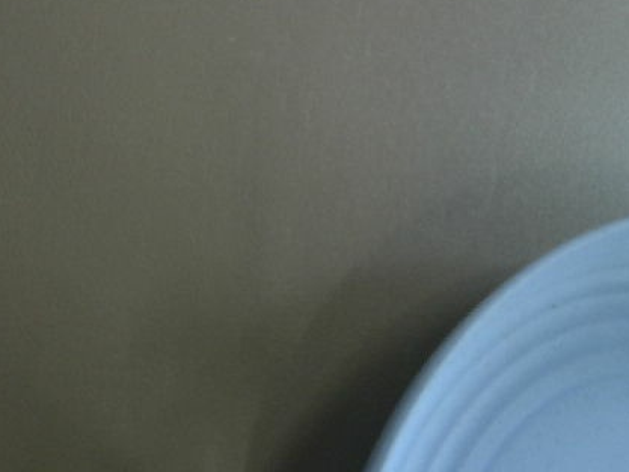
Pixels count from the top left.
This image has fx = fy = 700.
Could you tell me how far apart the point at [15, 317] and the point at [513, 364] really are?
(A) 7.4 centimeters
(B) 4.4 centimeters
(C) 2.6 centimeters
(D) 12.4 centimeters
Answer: (D) 12.4 centimeters
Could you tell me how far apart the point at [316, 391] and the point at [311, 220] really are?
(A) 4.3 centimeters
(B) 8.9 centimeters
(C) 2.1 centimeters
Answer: (A) 4.3 centimeters
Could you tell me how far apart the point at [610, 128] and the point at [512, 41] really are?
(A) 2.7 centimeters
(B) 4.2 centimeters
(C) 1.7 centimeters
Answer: (B) 4.2 centimeters
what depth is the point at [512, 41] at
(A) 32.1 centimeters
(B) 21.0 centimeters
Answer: (B) 21.0 centimeters
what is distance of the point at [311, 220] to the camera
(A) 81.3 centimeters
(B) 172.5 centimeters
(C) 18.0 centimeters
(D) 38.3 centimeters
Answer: (C) 18.0 centimeters
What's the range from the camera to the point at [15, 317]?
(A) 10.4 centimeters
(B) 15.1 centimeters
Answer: (B) 15.1 centimeters
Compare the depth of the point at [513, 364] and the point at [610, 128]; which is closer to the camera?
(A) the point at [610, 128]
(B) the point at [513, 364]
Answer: (B) the point at [513, 364]
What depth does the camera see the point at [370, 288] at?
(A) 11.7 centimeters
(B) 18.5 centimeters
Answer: (B) 18.5 centimeters
